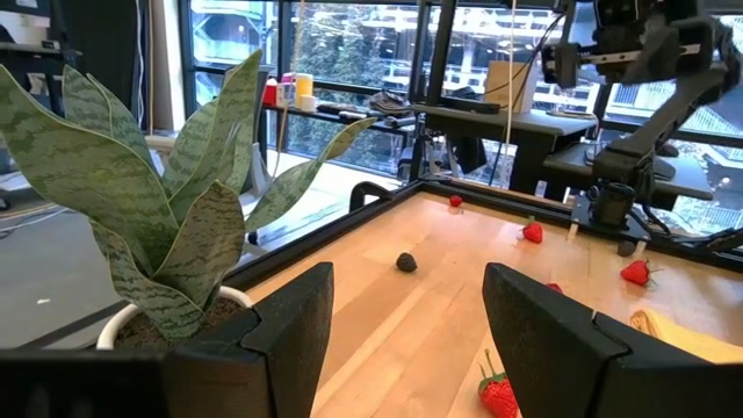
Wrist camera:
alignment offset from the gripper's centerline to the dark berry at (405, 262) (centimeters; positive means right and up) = 2.9, -17.6
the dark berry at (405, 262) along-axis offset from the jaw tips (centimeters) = 34.5
